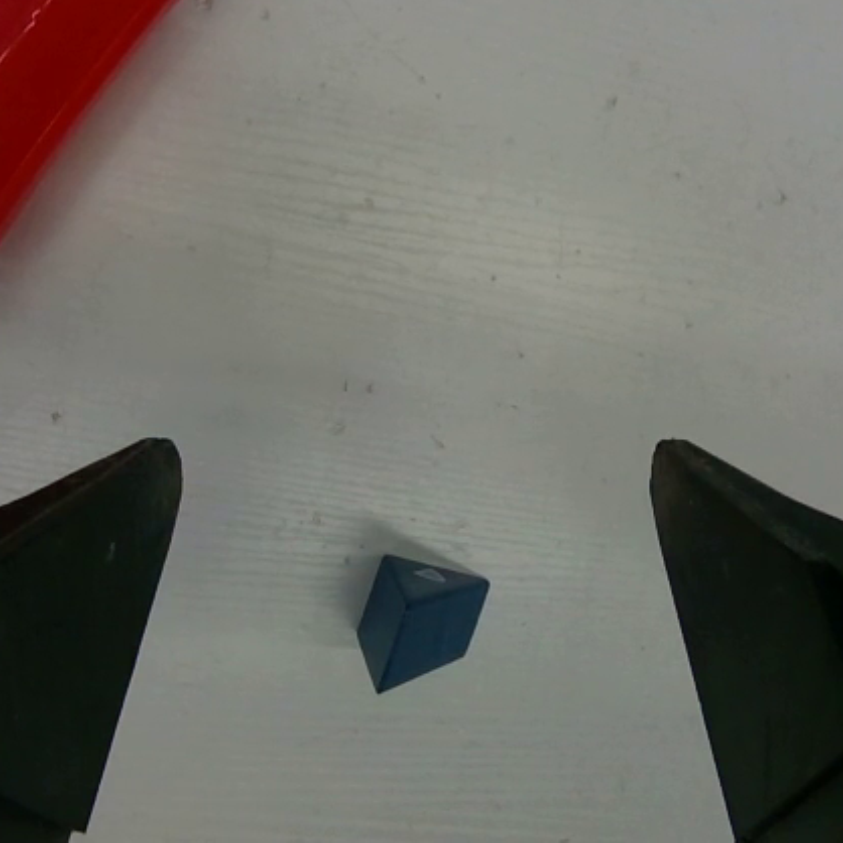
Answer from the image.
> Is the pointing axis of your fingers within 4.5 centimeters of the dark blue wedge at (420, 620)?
No
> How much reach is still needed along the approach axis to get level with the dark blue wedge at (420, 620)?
0.8 inches
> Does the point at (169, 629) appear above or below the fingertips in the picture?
Below
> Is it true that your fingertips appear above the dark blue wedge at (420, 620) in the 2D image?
Yes
